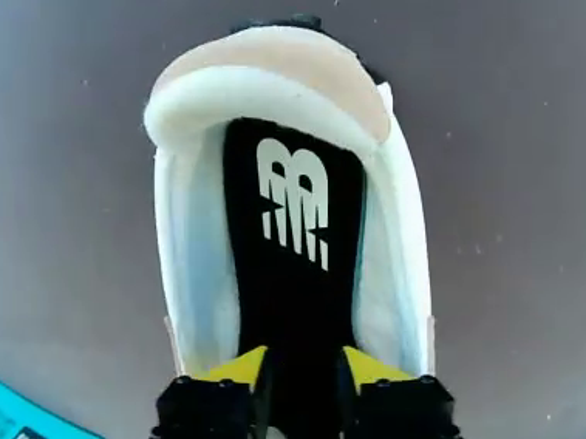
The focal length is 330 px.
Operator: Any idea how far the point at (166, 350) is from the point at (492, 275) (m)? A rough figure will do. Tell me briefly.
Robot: It comes to 0.24 m.
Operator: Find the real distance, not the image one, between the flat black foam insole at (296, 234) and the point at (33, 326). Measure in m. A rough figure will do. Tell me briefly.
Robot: About 0.32 m, straight-line.
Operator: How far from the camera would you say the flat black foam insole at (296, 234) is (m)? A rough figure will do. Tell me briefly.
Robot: Approximately 0.14 m.
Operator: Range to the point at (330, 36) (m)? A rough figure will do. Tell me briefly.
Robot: Roughly 0.15 m from the viewpoint.
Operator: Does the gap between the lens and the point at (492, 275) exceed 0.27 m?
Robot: no
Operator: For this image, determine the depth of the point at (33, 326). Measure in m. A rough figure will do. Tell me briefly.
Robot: The depth is 0.25 m.
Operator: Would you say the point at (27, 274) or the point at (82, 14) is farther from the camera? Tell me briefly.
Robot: The point at (27, 274), by depth.
